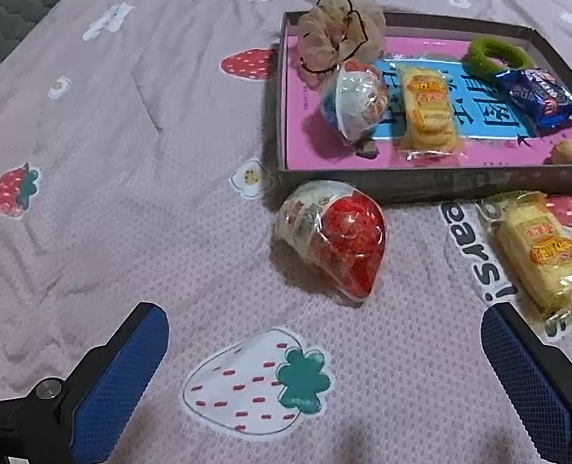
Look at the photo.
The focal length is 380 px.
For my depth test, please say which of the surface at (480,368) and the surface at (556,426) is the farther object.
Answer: the surface at (480,368)
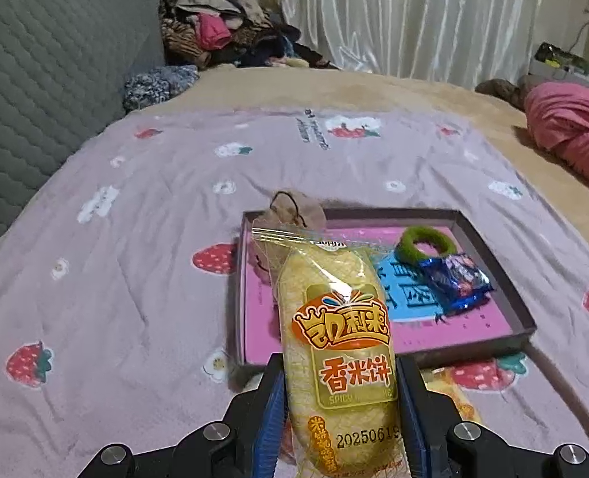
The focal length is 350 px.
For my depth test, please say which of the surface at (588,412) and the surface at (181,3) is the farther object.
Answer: the surface at (181,3)
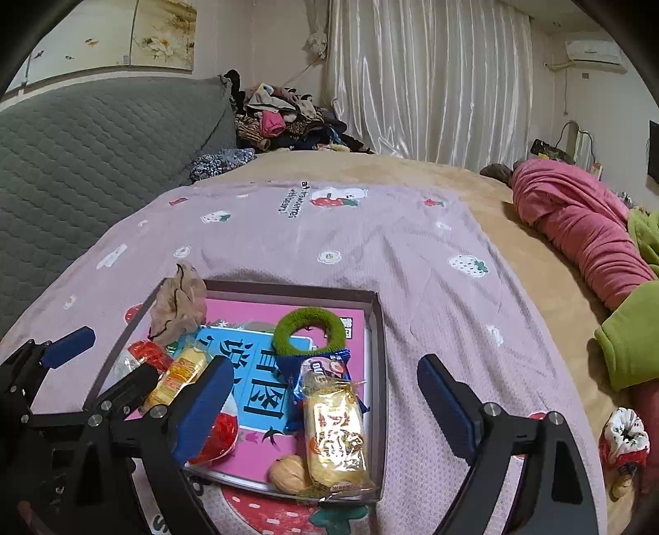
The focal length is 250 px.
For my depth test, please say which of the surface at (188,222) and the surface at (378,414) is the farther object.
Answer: the surface at (188,222)
